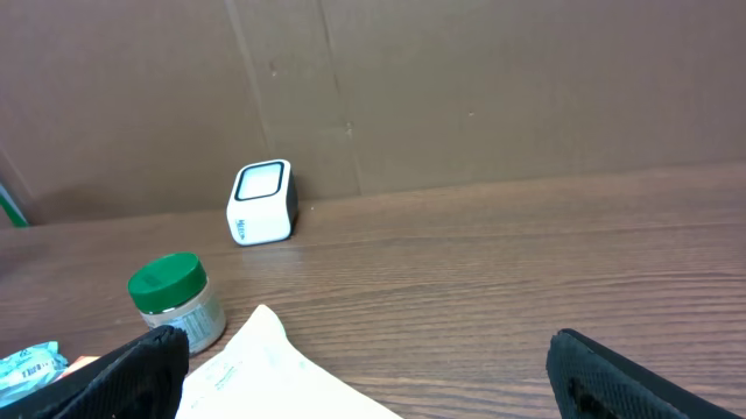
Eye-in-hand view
sideways and up-down gripper shift to the teal packet: 0.323 metres to the left and 0.217 metres down
TCP approach distance the teal packet: 0.191 metres
